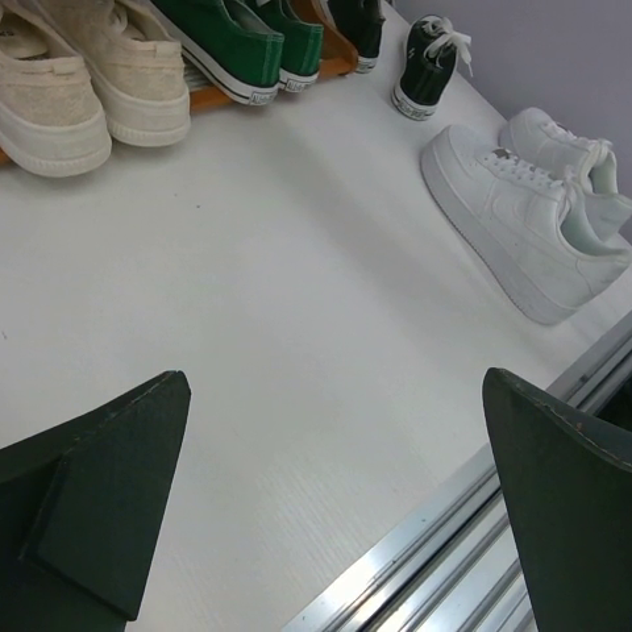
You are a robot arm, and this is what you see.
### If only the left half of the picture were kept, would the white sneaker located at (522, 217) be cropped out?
yes

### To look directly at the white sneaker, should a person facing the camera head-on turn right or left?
left

